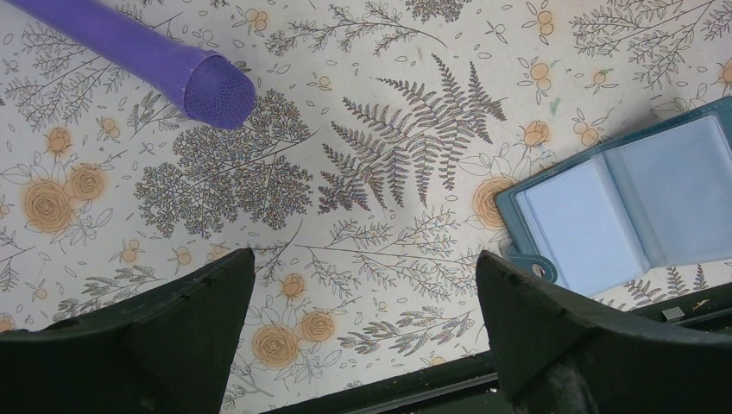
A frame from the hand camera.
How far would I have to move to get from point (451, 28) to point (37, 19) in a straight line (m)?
roughly 0.293 meters
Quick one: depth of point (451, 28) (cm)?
roughly 26.5 centimeters
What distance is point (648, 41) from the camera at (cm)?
roughly 25.8 centimeters
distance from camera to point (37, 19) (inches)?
roughly 10.2 inches
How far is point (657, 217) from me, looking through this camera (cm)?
roughly 25.4 centimeters
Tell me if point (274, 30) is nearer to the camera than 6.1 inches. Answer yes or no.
no
